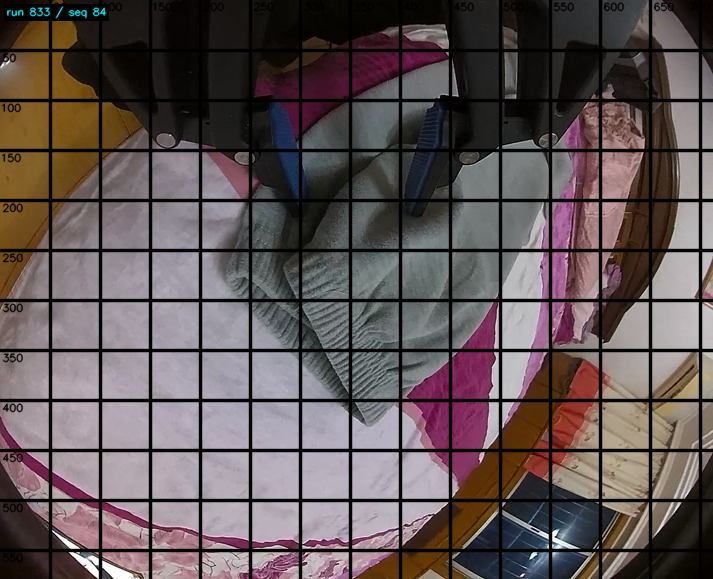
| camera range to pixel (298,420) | 14.5 centimeters |
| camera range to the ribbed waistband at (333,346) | 11.9 centimeters |
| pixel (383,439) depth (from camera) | 22.8 centimeters |
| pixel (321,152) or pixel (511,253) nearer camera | pixel (321,152) |
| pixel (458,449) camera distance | 50.0 centimeters |
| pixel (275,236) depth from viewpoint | 10.8 centimeters |
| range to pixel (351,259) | 10.7 centimeters |
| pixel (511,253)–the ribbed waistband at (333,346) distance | 17.2 centimeters |
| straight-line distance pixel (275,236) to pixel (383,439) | 21.6 centimeters |
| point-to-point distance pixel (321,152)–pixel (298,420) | 14.5 centimeters |
